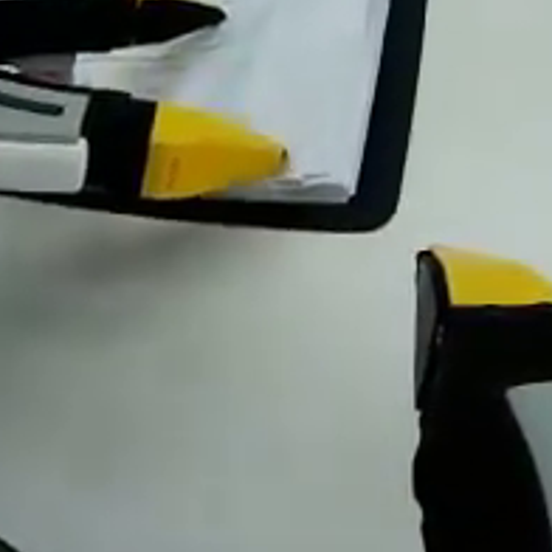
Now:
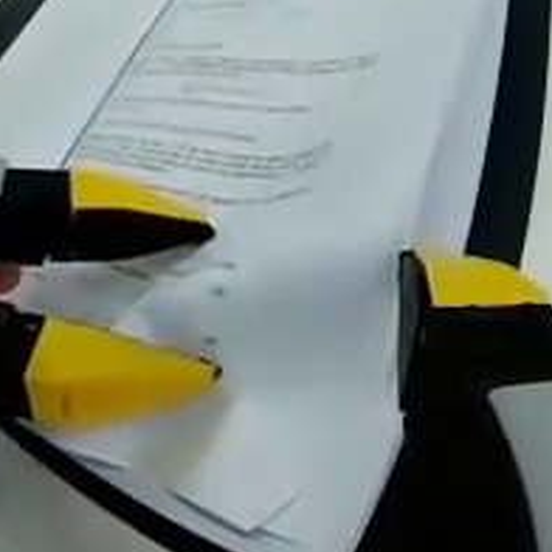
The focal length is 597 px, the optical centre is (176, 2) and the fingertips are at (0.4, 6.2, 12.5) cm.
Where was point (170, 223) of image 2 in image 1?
[200, 8]
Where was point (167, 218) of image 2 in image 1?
[199, 4]
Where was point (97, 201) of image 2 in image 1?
out of view
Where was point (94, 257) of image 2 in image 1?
[145, 41]
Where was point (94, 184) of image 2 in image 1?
out of view
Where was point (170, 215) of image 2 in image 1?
[200, 2]
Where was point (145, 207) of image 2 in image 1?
out of view
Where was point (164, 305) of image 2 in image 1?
[206, 75]
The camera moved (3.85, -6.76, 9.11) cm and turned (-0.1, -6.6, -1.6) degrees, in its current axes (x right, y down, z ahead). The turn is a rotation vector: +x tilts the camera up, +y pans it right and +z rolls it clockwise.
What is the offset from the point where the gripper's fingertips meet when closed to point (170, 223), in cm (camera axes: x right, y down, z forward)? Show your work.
Same point in image 1: (200, 8)
Lens distortion: small
With the camera's turn undone = (200, 8) rotated by (0.1, 6.6, 1.6) degrees = (269, 9)
Disparity in y = 9 - 223 = -214 px
Pixels from centre = 9 - 2 = 7 px
Depth = (focal length * move down - pixels from centre * move ahead) / disparity = (597 * (-6.76) - 7 * 9.11) / (-214) = (-4035.72 - 63.77) / (-214) = -4099.49 / (-214) = 19.2 cm
Right of the camera ~ -0.2 cm
Down from the camera ~ 7.5 cm
Offset = (right, down, depth) - fingertips = (-0.2, 7.5, 19.2) - (0.4, 6.2, 12.5) = (-0.6, 1.3, 6.7) cm
Between the fingers? no
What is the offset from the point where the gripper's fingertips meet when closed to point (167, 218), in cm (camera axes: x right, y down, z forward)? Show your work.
Same point in image 1: (199, 4)
Lens distortion: small
With the camera's turn undone = (199, 4) rotated by (0.1, 6.6, 1.6) degrees = (268, 5)
Disparity in y = 5 - 218 = -213 px
Pixels from centre = 5 - 2 = 3 px
Depth = (focal length * move down - pixels from centre * move ahead) / disparity = (597 * (-6.76) - 3 * 9.11) / (-213) = (-4035.72 - 27.33) / (-213) = -4063.05 / (-213) = 19.1 cm
Right of the camera ~ -0.3 cm
Down from the camera ~ 7.2 cm
Offset = (right, down, depth) - fingertips = (-0.3, 7.2, 19.1) - (0.4, 6.2, 12.5) = (-0.7, 1.0, 6.6) cm
Between the fingers? no
